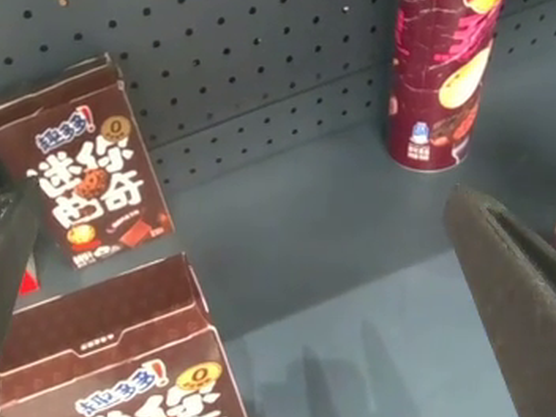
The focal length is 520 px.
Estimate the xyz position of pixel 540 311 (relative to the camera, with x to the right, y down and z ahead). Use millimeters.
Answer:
(44, 17, 94)

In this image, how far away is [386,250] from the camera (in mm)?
410

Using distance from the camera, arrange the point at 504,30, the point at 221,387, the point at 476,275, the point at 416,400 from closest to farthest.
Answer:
1. the point at 476,275
2. the point at 221,387
3. the point at 416,400
4. the point at 504,30

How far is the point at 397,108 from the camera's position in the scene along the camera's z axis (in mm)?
430

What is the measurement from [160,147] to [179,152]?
18 millimetres

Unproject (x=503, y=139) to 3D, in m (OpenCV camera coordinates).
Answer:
(0.190, -0.058, 0.480)

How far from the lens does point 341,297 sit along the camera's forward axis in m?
0.39

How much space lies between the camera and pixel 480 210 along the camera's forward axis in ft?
0.38

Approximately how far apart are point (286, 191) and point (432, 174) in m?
0.12

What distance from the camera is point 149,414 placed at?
0.23 meters

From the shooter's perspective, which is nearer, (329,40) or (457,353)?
(457,353)

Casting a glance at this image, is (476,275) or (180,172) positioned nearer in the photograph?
(476,275)

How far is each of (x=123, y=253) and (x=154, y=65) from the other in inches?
6.05

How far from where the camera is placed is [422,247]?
0.41m

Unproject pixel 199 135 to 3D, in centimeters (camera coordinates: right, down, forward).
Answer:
(-6.5, -6.2, 44.1)

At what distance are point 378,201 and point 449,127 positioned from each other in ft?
0.25

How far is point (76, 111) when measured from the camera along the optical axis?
1.067 feet

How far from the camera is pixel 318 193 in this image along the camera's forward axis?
45.5cm

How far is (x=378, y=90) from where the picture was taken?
49.2cm

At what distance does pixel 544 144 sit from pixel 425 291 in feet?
0.61

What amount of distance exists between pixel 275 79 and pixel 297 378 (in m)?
0.23

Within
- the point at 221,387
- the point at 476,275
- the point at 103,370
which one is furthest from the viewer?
the point at 221,387

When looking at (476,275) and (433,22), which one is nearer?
(476,275)
